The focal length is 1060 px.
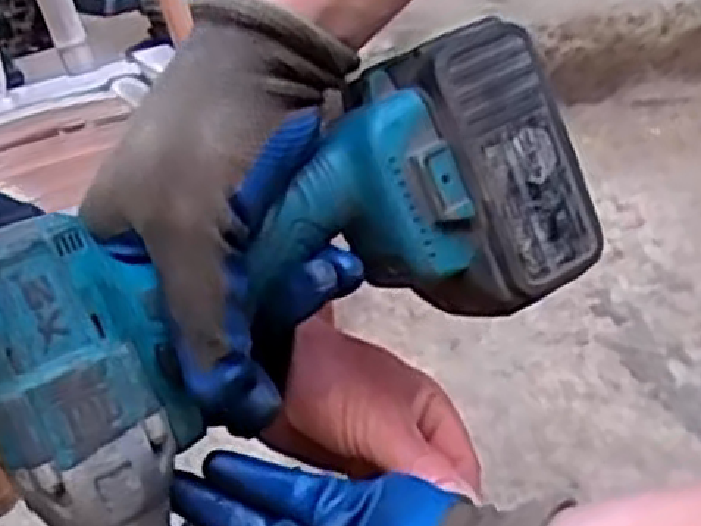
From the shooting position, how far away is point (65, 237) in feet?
1.19

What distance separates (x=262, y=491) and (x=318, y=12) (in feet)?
0.60

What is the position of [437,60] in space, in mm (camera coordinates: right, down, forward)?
(33, -76, 409)

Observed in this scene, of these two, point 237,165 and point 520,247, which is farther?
point 520,247

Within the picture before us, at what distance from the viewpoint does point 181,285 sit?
370 millimetres

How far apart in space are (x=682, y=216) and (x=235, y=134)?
0.82m

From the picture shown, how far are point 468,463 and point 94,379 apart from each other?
205mm

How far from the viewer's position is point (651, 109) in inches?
50.48

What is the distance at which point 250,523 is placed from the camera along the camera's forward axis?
1.353 ft

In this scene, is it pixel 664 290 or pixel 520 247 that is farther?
pixel 664 290

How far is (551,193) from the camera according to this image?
0.43 m

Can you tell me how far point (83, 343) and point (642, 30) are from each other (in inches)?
41.25

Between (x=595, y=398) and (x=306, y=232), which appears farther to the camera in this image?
(x=595, y=398)

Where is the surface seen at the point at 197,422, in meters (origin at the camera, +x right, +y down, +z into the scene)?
(-0.056, 0.059, 0.389)

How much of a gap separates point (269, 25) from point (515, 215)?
123 millimetres

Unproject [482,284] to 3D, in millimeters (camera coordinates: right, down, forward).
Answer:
(53, 9, 422)

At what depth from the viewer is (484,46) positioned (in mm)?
417

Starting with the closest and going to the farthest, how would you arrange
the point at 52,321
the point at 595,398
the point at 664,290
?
1. the point at 52,321
2. the point at 595,398
3. the point at 664,290

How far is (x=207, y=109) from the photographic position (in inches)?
14.41

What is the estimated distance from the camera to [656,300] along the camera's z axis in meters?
0.97

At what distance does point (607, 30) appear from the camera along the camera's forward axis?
1.26 meters

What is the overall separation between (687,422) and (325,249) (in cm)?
51.6

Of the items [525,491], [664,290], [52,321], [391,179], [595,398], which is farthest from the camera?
[664,290]
